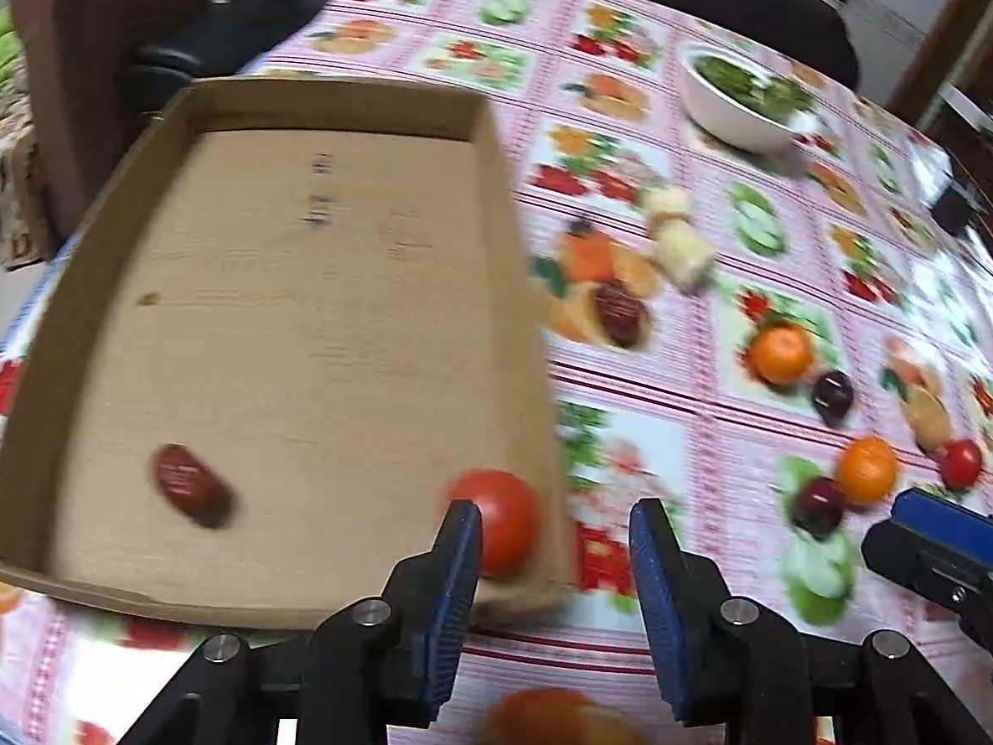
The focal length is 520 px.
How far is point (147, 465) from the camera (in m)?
0.151
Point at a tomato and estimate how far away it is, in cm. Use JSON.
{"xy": [501, 519], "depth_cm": 15.8}
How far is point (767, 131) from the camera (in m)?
0.378
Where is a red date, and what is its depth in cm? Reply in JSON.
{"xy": [193, 485], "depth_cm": 14.1}
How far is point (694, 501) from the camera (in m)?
0.215
